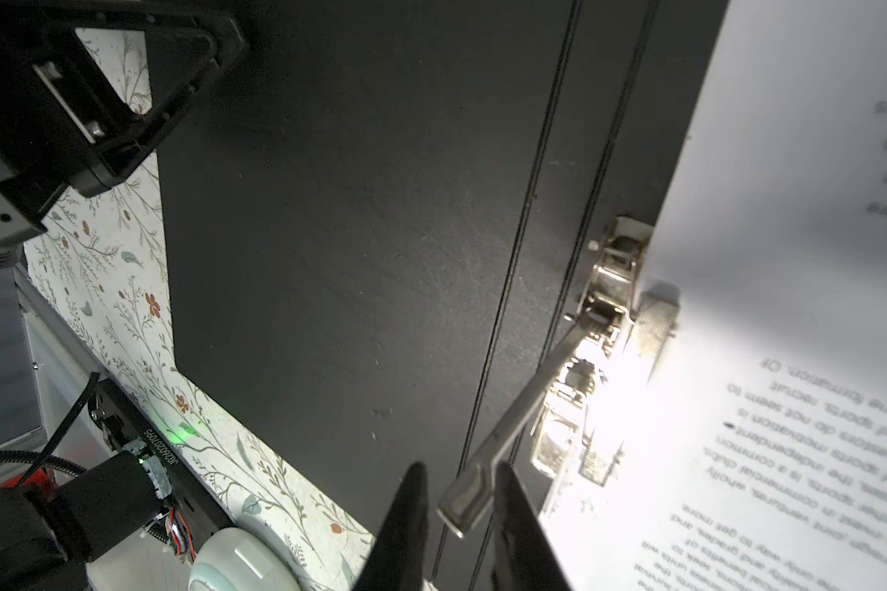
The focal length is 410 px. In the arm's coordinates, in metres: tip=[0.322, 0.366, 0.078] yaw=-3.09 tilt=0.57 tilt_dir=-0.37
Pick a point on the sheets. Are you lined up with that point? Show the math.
Sheets: at (843, 216)
Going straight down, the gripper lands at: (461, 481)
Gap right in the image ≈ 0.072 m
Gap up in the image ≈ 0.057 m
Image right, in the arm's axes = (cos(yaw), sin(yaw)) = (cos(-3.09), sin(-3.09)) = (-0.999, -0.052)
Image up, in the arm's axes = (-sin(yaw), cos(yaw)) = (0.052, -0.999)
Move = gap right * image right + gap up * image up = 0.072 * (-0.999, -0.052) + 0.057 * (0.052, -0.999) = (-0.069, -0.061) m
Target = tip + move = (0.322, 0.366) + (-0.069, -0.061) = (0.253, 0.305) m
Length of the move = sqrt((-0.069)^2 + (-0.061)^2) = 0.092 m
Lined up (within 0.02 m)? 0.092 >= 0.02, so no
